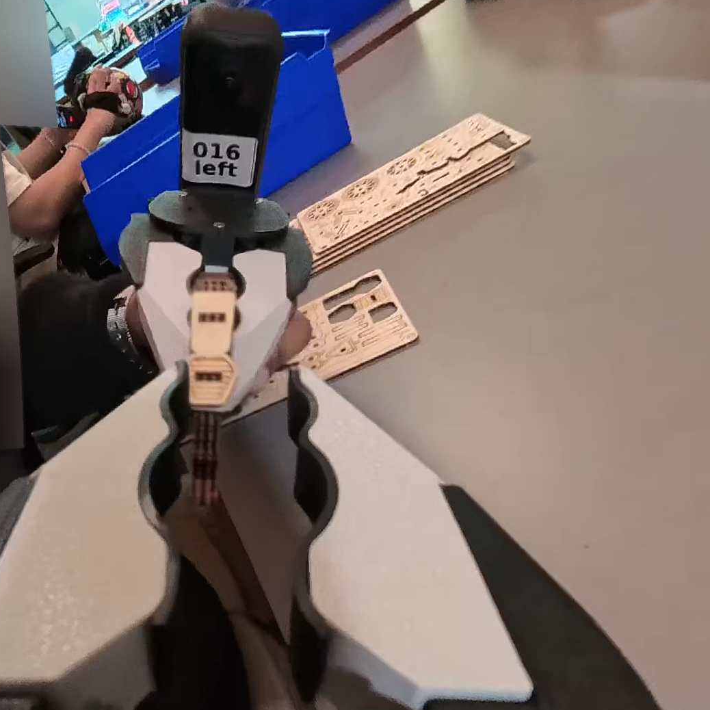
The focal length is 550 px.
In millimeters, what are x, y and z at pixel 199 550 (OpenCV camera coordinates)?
(-83, 104, 272)

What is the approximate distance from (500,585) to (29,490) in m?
0.073

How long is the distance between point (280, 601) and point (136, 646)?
0.596 feet

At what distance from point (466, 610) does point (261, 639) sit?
0.599ft

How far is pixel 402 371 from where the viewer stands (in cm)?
31.8

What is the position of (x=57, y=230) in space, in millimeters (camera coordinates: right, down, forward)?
(-620, -258, 1076)

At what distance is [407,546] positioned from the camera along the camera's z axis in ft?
0.268

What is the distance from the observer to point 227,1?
3.632 feet

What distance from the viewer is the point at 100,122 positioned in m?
1.135

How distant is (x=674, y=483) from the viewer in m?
0.222

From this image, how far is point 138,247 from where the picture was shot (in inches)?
9.73

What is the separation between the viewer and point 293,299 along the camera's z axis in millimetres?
259

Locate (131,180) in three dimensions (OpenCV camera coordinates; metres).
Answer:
(-0.221, -0.168, 0.524)

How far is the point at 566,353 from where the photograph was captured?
288 mm

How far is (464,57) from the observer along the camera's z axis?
0.673 m
